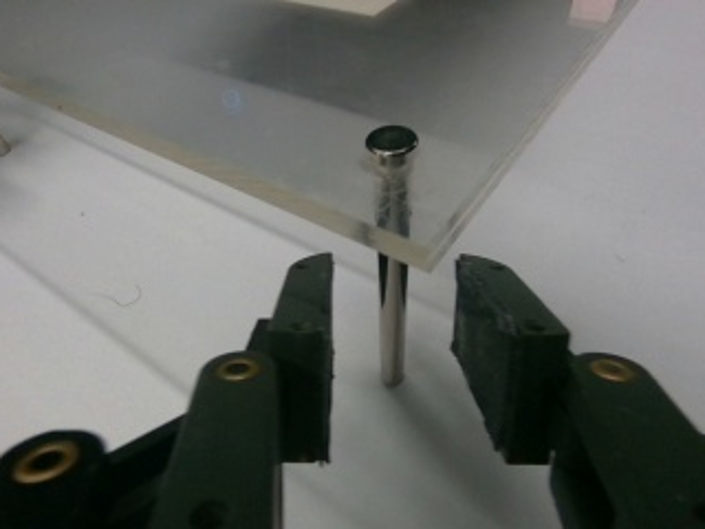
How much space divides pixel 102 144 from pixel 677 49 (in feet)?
0.749

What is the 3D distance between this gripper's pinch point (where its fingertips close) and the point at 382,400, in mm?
28

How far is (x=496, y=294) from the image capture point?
76mm

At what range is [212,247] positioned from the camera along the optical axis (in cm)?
16.0

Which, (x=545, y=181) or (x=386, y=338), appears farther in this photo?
(x=545, y=181)

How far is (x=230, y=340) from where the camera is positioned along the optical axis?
0.138 meters

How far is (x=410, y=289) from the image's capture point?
0.136 metres

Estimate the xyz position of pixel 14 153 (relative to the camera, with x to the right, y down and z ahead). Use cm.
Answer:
(-15.4, -5.1, 21.7)

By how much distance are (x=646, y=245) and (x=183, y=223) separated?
5.70 inches

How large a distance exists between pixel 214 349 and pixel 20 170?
0.465 feet

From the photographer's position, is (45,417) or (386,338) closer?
(386,338)

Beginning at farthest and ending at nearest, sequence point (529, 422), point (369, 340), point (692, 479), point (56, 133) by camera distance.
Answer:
point (56, 133)
point (369, 340)
point (529, 422)
point (692, 479)

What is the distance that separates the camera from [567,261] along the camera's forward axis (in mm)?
131

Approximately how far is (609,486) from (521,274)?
89 mm

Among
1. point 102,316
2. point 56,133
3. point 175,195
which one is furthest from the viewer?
point 56,133

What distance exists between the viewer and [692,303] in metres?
0.118

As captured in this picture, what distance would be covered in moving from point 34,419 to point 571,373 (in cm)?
14.4

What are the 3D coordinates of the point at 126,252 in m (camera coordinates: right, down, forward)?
(-0.078, -0.004, 0.166)

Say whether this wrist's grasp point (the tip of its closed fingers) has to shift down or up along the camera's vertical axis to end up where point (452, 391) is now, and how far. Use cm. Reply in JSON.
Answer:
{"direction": "down", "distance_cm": 2.5}

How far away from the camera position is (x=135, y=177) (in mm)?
189

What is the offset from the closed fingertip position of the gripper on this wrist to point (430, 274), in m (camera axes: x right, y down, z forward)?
(0.013, -0.004, 0.024)

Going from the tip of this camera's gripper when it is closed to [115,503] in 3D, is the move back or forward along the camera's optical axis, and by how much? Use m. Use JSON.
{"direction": "back", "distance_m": 0.055}

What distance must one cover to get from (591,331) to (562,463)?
67 mm

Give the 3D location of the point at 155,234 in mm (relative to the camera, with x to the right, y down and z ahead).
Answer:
(-69, -10, 168)

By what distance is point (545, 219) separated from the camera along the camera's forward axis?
0.459 ft

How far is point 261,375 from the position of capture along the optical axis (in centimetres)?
6.3

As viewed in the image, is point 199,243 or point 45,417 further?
point 199,243
